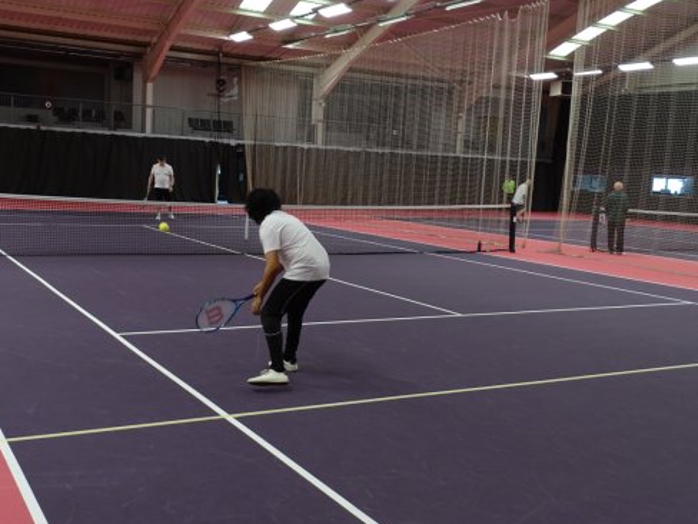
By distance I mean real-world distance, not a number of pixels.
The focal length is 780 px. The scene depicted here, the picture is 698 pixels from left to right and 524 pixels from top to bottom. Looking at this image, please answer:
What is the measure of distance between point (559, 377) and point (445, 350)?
110 centimetres

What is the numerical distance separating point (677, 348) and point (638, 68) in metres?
13.1

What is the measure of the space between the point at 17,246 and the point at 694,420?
11002mm

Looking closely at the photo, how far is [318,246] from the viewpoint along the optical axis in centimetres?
539

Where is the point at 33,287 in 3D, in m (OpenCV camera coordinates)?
(-3.67, 0.29, 8.96)

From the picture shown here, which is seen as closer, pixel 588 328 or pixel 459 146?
pixel 588 328

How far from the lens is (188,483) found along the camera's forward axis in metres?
3.73

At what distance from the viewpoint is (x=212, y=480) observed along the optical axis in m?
3.78

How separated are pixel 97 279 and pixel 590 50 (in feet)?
40.5

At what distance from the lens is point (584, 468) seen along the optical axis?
166 inches

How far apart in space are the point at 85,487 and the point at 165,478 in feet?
1.23

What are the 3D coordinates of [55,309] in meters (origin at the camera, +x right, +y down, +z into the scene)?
(-2.93, 0.48, 7.69)

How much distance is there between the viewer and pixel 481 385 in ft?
18.9

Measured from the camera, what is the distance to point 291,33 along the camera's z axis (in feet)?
92.6

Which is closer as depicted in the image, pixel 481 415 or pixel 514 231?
pixel 481 415

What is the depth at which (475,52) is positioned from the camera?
52.1 ft

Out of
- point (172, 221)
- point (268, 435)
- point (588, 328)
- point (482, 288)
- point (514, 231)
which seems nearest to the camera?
point (268, 435)

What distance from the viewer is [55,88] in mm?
28319

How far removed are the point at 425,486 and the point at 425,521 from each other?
0.41 meters

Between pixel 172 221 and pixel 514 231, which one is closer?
pixel 514 231

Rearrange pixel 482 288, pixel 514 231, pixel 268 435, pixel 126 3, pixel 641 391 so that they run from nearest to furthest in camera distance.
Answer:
pixel 268 435, pixel 641 391, pixel 482 288, pixel 514 231, pixel 126 3

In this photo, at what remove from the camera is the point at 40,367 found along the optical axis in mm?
5611

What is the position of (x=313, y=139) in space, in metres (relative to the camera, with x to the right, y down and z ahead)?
(-1.18, -4.10, 26.05)
